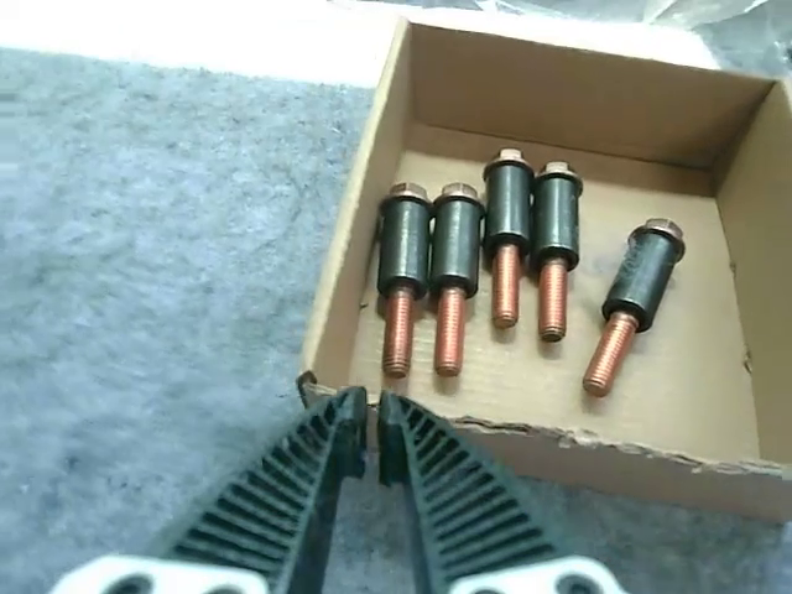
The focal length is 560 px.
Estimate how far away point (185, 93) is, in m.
0.258
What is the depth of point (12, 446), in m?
0.172
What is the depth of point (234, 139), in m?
0.245
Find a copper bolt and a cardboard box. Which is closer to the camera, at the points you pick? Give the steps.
Copper bolt: pixel (611, 352), depth: about 18.9 cm
Cardboard box: pixel (686, 145), depth: about 24.3 cm
Depths: 18.9 < 24.3
Answer: copper bolt
